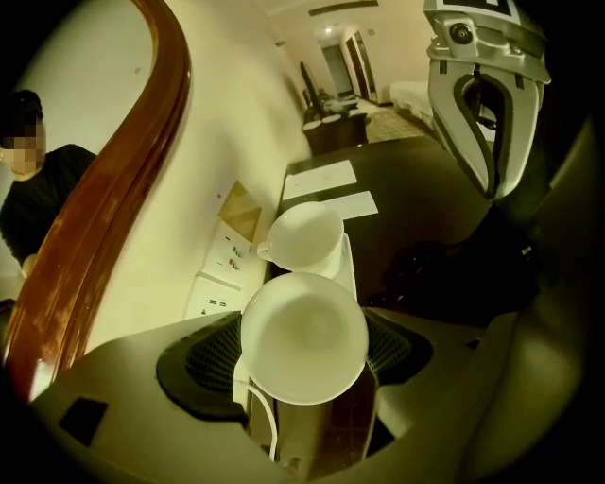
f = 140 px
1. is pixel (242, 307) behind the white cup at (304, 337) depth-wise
Yes.
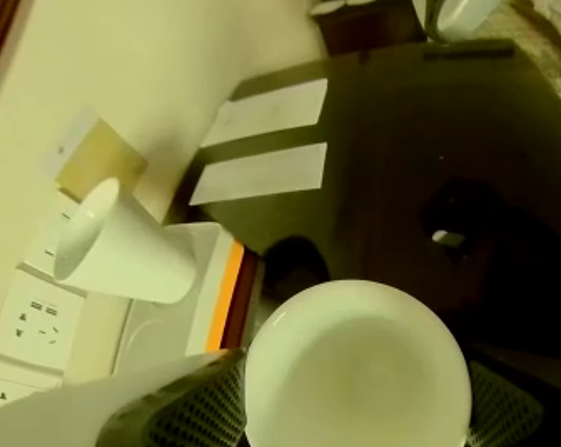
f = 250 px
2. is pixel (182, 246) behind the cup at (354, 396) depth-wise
Yes.
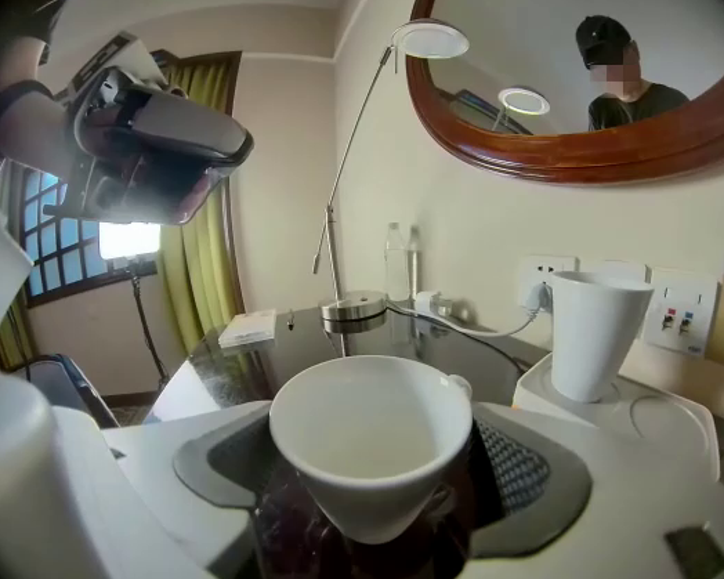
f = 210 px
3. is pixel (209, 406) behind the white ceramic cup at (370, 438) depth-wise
Yes.
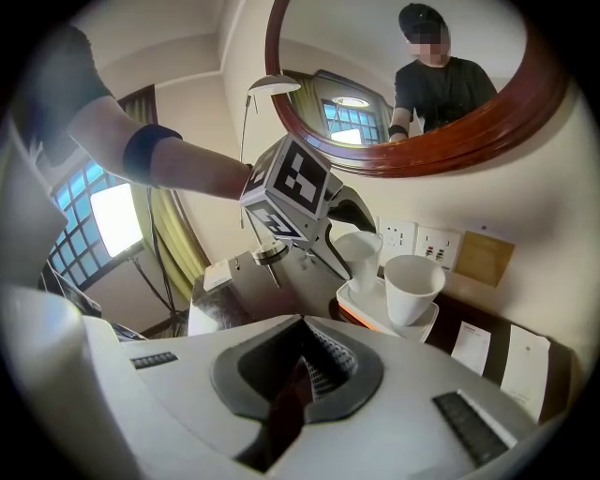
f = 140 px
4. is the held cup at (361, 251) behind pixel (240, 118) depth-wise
No.
